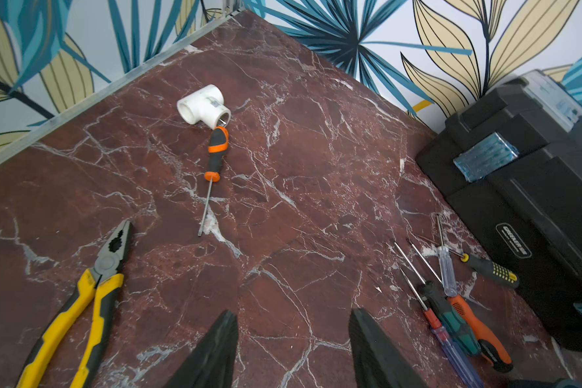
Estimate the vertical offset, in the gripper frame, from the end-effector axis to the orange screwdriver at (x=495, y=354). down: 232 mm
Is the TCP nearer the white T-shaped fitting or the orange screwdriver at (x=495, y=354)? white T-shaped fitting
